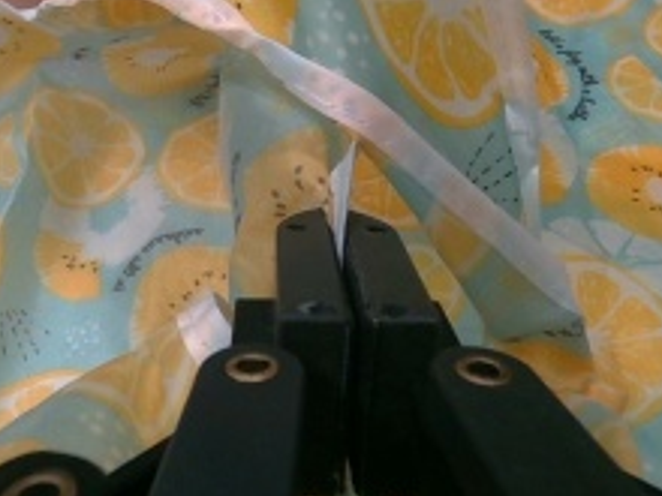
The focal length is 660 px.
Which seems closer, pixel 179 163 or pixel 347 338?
pixel 347 338

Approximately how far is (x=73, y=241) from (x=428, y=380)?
15.5cm

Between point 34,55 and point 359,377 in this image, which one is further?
point 34,55

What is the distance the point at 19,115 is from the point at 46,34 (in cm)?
2.9

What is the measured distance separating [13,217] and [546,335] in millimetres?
152

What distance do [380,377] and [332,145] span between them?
6.3 centimetres

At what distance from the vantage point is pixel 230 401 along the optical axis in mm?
65

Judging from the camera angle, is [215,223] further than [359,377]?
Yes

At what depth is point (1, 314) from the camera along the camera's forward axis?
183mm

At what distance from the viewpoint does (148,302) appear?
18.6cm

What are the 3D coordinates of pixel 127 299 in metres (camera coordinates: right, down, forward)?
(-0.060, 0.015, 0.188)

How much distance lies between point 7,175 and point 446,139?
5.57 inches

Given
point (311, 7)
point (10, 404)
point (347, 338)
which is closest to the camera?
point (347, 338)

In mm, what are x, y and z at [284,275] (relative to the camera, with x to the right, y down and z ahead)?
(-6, 4, 88)

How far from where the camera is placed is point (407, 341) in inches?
3.07

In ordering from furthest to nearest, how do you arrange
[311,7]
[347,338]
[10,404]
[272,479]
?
[10,404] → [311,7] → [347,338] → [272,479]

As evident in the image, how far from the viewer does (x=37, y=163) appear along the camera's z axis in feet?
0.633

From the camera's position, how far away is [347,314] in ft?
0.264

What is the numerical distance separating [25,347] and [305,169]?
10.5 cm

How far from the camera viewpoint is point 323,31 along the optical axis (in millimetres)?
125

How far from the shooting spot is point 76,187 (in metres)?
0.199

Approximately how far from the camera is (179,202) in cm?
19.7

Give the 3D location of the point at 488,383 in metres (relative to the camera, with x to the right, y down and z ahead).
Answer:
(0.016, 0.014, 0.070)
